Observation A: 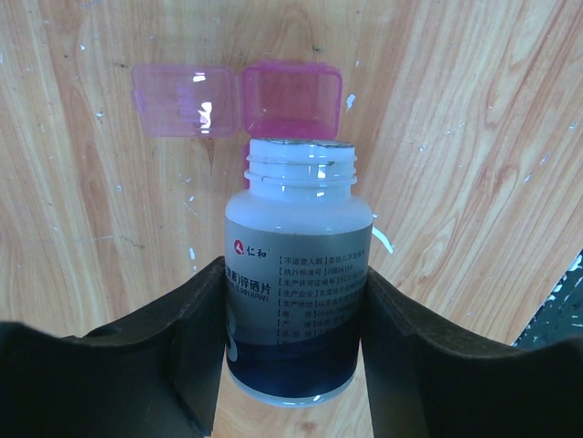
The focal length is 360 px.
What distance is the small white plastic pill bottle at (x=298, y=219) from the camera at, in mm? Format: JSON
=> {"value_mm": 102}
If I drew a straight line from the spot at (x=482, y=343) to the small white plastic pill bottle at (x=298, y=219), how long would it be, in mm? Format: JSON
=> {"value_mm": 55}
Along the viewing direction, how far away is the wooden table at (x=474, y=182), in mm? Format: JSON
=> {"value_mm": 172}
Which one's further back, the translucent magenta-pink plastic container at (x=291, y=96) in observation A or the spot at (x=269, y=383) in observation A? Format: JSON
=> {"value": "translucent magenta-pink plastic container at (x=291, y=96) in observation A"}
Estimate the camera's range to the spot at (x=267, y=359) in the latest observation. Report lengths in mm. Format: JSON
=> {"value_mm": 112}
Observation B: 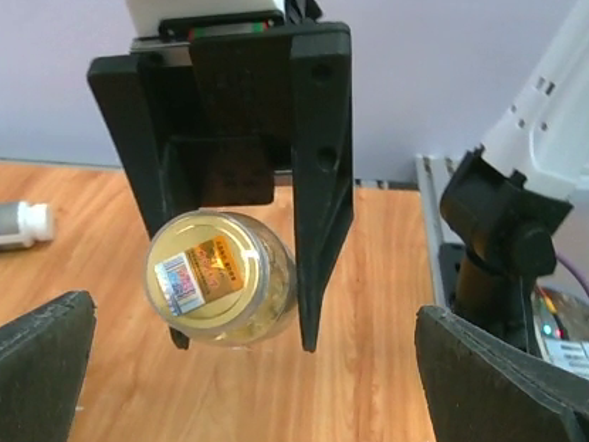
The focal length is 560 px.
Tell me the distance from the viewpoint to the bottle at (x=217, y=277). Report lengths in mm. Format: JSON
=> {"value_mm": 173}
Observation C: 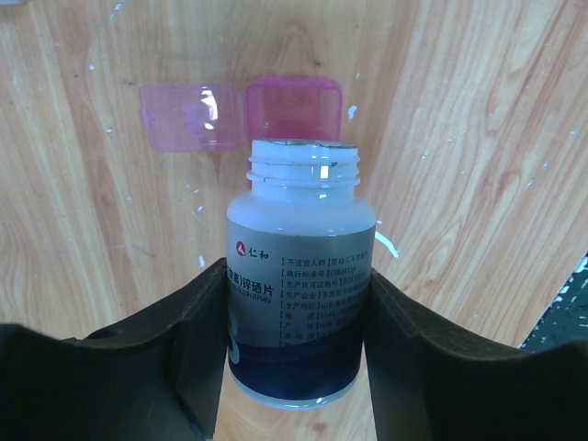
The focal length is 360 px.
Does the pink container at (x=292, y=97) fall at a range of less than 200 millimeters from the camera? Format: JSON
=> {"value": true}
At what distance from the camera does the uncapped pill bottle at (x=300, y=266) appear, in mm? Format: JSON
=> {"value_mm": 102}
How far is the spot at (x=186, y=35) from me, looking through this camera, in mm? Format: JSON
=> {"value_mm": 150}
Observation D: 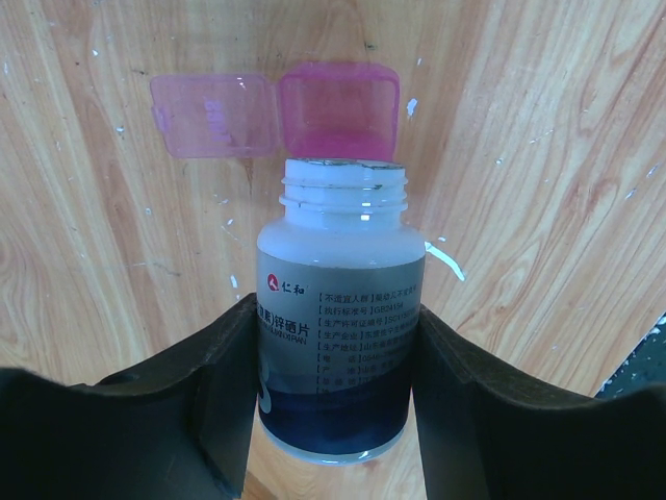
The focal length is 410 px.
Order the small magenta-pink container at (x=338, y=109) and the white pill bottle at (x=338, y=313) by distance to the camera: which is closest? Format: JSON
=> {"value": "white pill bottle"}
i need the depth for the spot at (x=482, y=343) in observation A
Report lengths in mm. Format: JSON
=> {"value_mm": 71}
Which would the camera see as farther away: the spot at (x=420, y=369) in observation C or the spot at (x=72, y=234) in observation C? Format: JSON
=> {"value": "spot at (x=72, y=234) in observation C"}
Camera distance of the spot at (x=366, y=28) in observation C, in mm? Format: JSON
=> {"value_mm": 142}
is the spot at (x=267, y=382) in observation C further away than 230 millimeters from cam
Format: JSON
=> {"value": false}
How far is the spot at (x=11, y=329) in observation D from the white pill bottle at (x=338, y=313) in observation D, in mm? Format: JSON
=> {"value_mm": 274}
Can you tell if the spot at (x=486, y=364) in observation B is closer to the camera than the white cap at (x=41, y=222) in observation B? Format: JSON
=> {"value": true}
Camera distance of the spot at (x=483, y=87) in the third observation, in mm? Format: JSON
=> {"value_mm": 150}
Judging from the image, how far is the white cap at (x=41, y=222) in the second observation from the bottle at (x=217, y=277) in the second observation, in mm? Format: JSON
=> {"value_mm": 471}
